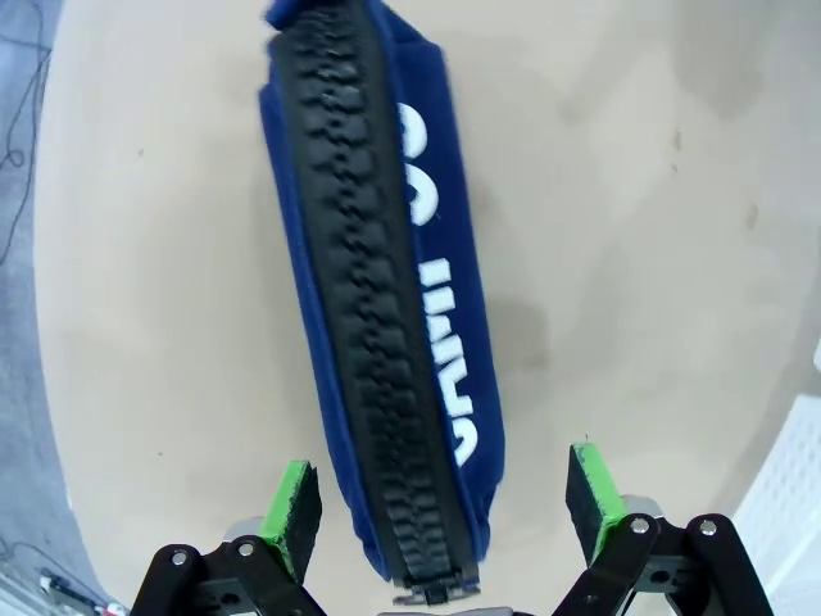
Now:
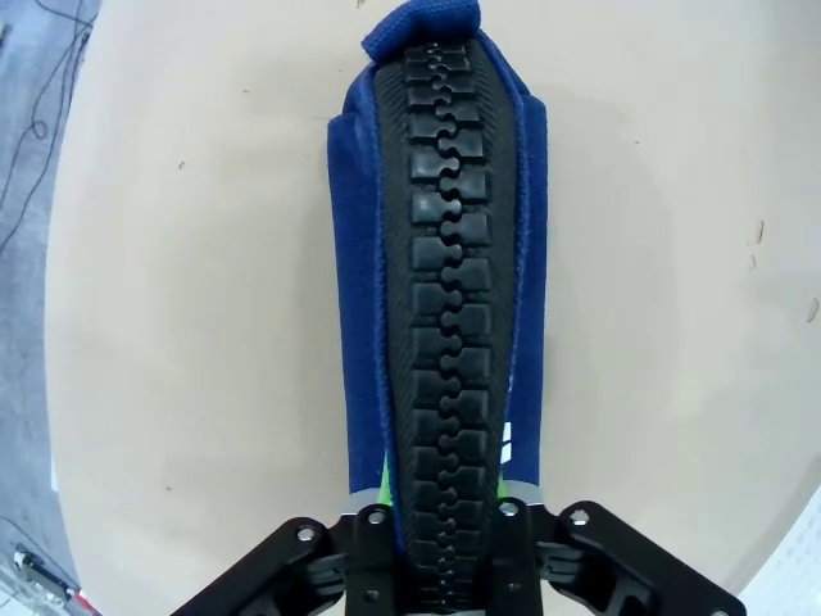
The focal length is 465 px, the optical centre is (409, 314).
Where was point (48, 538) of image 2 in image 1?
[70, 558]
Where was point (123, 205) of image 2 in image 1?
[96, 196]
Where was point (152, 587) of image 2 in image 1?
hidden
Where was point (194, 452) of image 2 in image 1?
[179, 411]
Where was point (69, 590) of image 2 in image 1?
[98, 608]
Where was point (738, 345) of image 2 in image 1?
[673, 252]
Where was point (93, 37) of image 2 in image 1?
[53, 58]
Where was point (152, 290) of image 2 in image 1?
[127, 266]
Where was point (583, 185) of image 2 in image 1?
[489, 117]
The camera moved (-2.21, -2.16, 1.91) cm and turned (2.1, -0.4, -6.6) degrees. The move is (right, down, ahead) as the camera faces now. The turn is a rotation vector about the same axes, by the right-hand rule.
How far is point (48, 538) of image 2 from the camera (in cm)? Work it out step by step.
Same point in image 1: (70, 558)
Lens distortion: too large to triangulate
Depth: about 151.6 cm
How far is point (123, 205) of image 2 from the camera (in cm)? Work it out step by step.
Same point in image 1: (96, 196)
Lens distortion: too large to triangulate
Depth: about 17.4 cm
